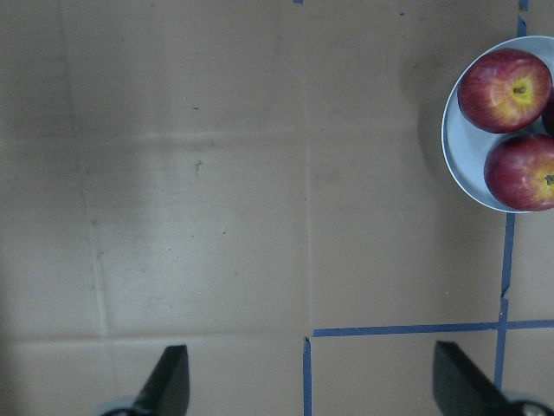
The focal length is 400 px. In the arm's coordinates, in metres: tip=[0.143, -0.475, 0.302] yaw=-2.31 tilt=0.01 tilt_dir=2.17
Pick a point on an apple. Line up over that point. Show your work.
Apple: at (505, 88)
Going straight down, the gripper lands at: (290, 227)
Gap right in the picture ≈ 0.195 m
Gap up in the picture ≈ 0.136 m
Picture right, in the arm's axes = (cos(yaw), sin(yaw)) = (cos(-2.31), sin(-2.31)) = (-0.674, -0.739)
Picture up, in the arm's axes = (-sin(yaw), cos(yaw)) = (0.739, -0.674)
Move = gap right × picture right + gap up × picture up = 0.195 × (-0.674, -0.739) + 0.136 × (0.739, -0.674) = (-0.031, -0.236) m
New position = tip + move = (0.143, -0.475) + (-0.031, -0.236) = (0.112, -0.711) m
Distance to move = √((-0.031)² + (-0.236)²) = 0.238 m
Lined up already (within 0.02 m)? 0.238 ≥ 0.02, so no
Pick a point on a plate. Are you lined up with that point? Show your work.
Plate: at (466, 145)
Going straight down, the gripper lands at: (290, 227)
Gap right in the picture ≈ 0.191 m
Gap up in the picture ≈ 0.087 m
Picture right, in the arm's axes = (cos(yaw), sin(yaw)) = (cos(-2.31), sin(-2.31)) = (-0.674, -0.739)
Picture up, in the arm's axes = (-sin(yaw), cos(yaw)) = (0.739, -0.674)
Move = gap right × picture right + gap up × picture up = 0.191 × (-0.674, -0.739) + 0.087 × (0.739, -0.674) = (-0.064, -0.200) m
New position = tip + move = (0.143, -0.475) + (-0.064, -0.200) = (0.079, -0.675) m
Distance to move = √((-0.064)² + (-0.200)²) = 0.210 m
Lined up (within 0.02 m)? 0.210 ≥ 0.02, so no
